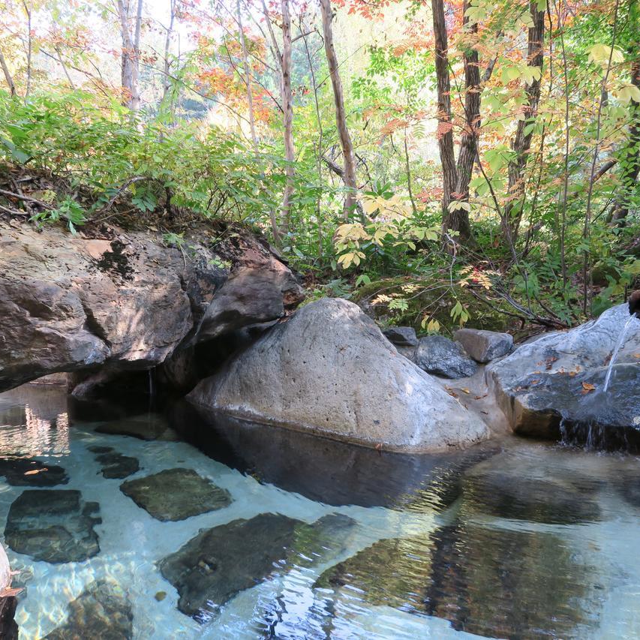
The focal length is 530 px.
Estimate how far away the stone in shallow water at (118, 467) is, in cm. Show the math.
Opposite edges: (97, 460), (138, 461)
Physical span ≈ 32.7 cm
Span in the image = √((138 - 97)² + (461 - 460)²) = 41 px
Depth = focal length · physical span / span in the image = 530 · 32.7 / 41 = 422.7 cm
